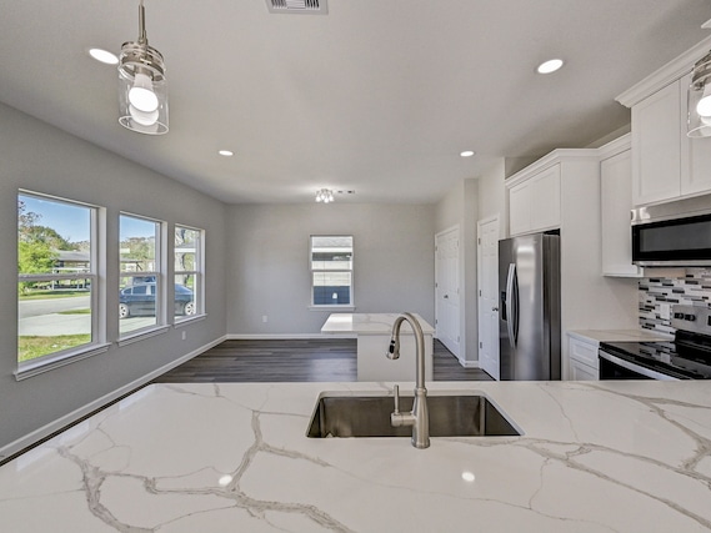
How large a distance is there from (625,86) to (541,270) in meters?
1.36

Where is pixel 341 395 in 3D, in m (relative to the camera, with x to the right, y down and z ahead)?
(-0.05, 0.50, 1.30)

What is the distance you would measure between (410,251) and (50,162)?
4.94 m

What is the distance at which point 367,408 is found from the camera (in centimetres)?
130

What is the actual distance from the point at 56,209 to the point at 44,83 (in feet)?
4.08

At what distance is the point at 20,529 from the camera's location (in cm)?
62

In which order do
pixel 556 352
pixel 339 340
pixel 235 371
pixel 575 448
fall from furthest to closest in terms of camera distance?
pixel 339 340, pixel 235 371, pixel 556 352, pixel 575 448

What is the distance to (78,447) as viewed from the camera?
0.92m

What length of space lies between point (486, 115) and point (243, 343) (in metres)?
5.18

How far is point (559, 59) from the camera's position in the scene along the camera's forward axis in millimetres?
1875

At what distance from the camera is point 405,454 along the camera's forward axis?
83cm

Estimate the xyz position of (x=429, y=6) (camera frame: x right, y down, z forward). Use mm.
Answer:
(343, -1193, 1515)

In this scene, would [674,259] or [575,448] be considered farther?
[674,259]

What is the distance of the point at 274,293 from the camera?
6326mm

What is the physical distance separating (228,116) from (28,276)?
2.02 meters

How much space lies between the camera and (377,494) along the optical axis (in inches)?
26.9

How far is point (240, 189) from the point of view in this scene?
5.11 m

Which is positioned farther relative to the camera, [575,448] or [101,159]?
[101,159]

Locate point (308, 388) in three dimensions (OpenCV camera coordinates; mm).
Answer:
(-185, 488, 1336)

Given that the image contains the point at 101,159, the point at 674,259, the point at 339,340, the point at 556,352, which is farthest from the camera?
the point at 339,340

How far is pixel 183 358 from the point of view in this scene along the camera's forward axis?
4.88 metres

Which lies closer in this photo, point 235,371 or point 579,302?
point 579,302

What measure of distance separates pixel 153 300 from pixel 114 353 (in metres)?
0.98
